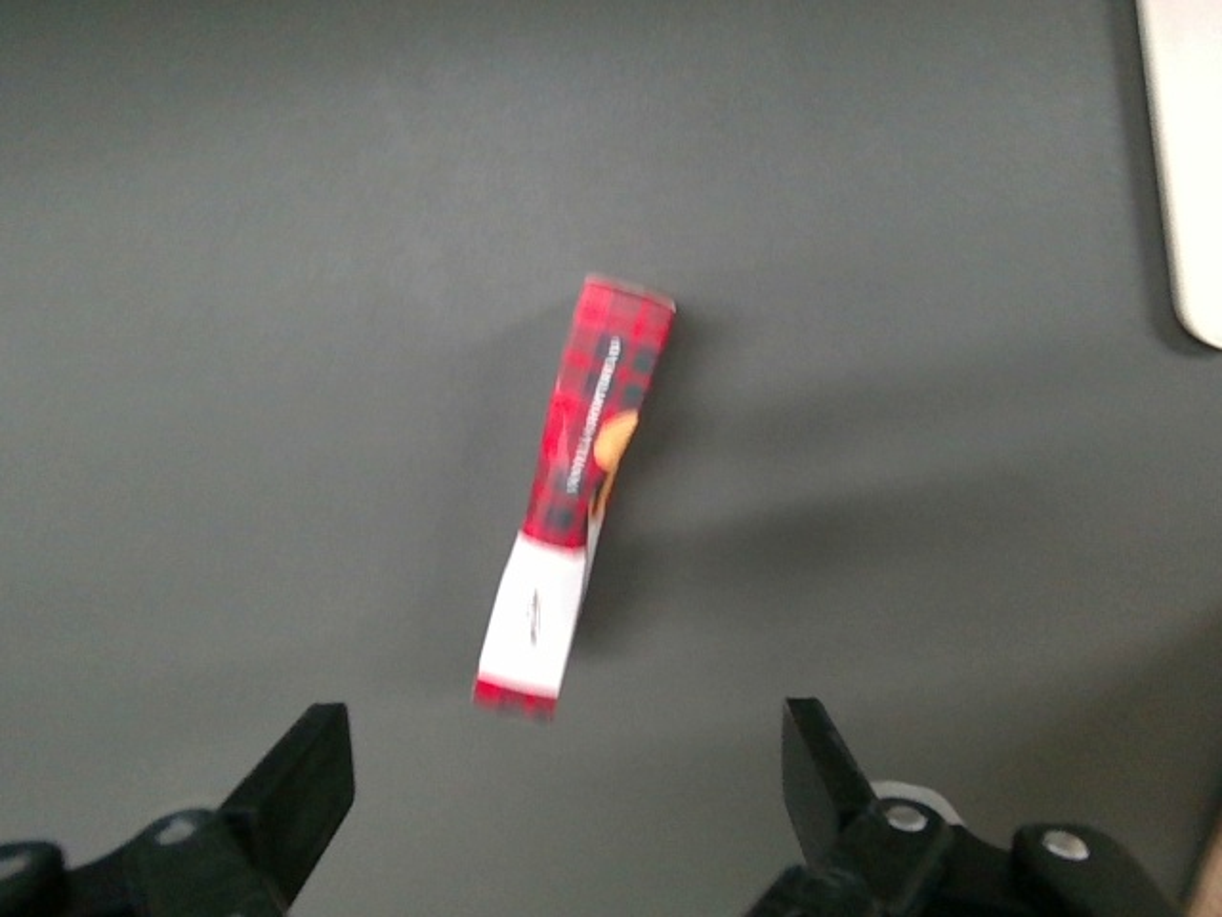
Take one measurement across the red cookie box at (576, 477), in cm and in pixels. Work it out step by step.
Physical span ≈ 21.4 cm
Edges: (511, 707), (631, 289)
Span in pixels = √((631 − 511)² + (707 − 289)²) = 435 px
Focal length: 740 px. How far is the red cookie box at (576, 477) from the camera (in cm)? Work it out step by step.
Distance from the camera = focal length × physical span ÷ span in pixels = 740 × 21.4 ÷ 435 = 36.4 cm
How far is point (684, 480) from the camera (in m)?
0.43
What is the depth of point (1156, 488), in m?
0.43
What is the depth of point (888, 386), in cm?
41.6
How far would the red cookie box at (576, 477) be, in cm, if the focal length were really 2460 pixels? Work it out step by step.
Distance from the camera = focal length × physical span ÷ span in pixels = 2460 × 21.4 ÷ 435 = 121.0 cm
